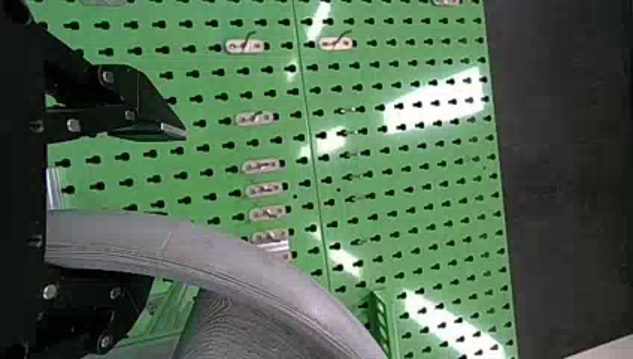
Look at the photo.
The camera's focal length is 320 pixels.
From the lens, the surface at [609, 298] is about 1052 millimeters away.
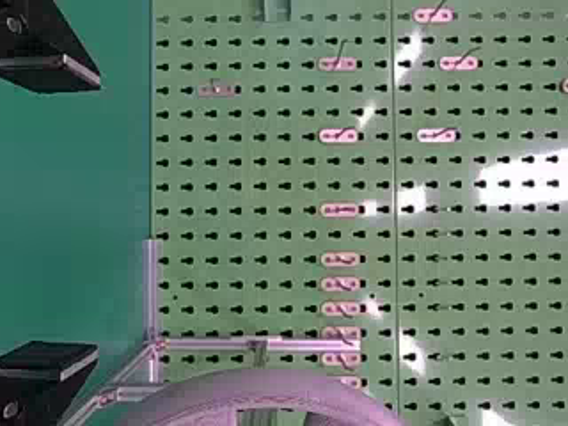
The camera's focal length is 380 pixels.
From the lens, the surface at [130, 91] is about 683 millimeters away.
